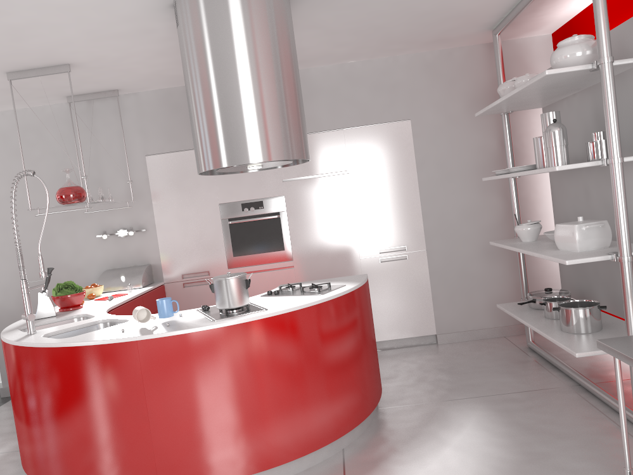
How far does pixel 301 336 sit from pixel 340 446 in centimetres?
73

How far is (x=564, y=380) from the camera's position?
3818 mm

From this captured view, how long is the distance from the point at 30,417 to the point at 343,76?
356 centimetres

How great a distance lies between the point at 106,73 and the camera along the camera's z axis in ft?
14.1

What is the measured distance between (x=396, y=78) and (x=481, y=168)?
3.58 ft

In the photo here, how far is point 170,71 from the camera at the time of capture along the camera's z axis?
14.7 ft

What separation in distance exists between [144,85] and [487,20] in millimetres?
2846

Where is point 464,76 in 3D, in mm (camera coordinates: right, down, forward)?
(1304, -1416, 4944)

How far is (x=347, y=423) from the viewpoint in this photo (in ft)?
10.5

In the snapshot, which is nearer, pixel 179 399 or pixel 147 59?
pixel 179 399

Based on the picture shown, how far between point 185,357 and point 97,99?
3.23 metres

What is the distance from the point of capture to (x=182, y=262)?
5114mm

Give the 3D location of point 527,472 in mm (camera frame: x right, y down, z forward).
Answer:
(1007, 1122, 2688)

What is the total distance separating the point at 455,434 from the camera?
126 inches

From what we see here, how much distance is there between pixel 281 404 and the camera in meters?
2.90

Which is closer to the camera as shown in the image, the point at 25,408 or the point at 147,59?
the point at 25,408

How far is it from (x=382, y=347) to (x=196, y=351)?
2.74 m

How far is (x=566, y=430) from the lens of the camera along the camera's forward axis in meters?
3.07

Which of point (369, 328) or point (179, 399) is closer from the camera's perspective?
point (179, 399)

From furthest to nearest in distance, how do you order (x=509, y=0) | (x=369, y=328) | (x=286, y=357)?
(x=509, y=0) > (x=369, y=328) > (x=286, y=357)

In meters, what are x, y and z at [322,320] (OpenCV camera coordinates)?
(0.03, 0.45, 3.08)

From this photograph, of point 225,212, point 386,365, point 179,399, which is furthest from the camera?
point 225,212

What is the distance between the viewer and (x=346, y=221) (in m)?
5.05
